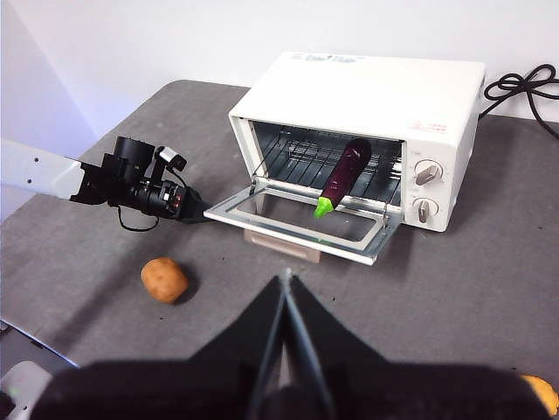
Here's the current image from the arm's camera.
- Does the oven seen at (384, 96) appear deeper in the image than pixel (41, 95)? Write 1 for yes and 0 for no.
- 0
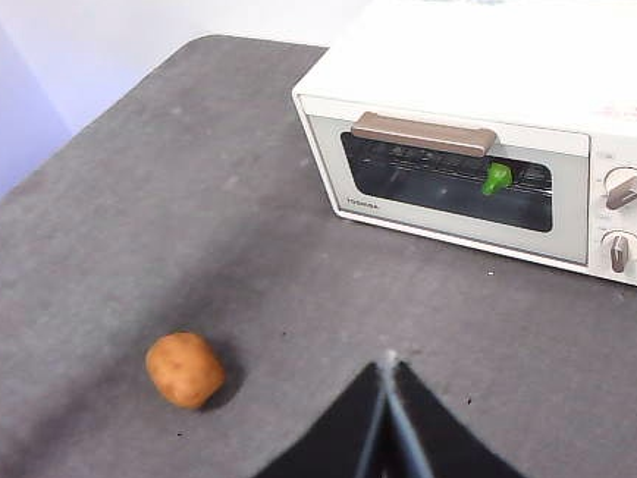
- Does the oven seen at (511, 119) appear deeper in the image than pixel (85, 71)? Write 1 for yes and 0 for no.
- 0
